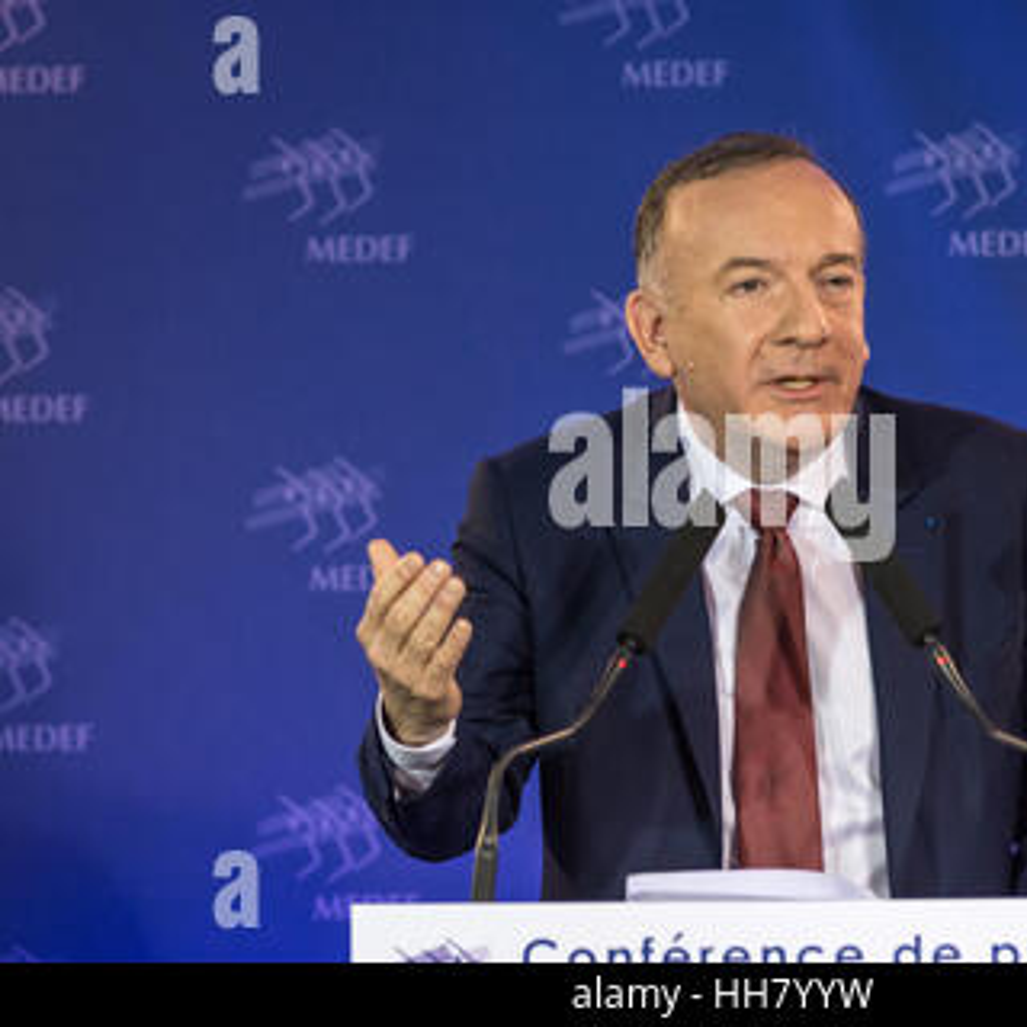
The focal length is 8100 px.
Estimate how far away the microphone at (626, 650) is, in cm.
518.3
